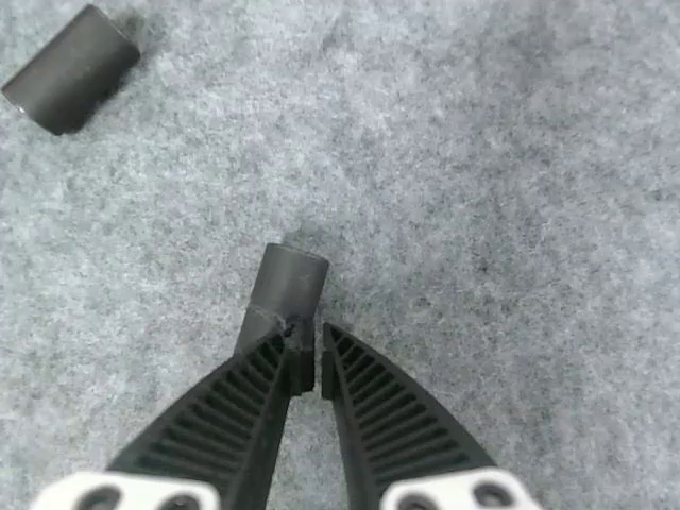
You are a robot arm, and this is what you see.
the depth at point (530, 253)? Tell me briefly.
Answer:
It's 141 mm away.
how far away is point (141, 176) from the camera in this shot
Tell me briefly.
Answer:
About 140 mm.
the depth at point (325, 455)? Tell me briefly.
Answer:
Maybe 134 mm.
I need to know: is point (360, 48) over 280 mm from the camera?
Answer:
No
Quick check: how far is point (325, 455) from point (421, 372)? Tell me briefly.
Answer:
Close to 35 mm.
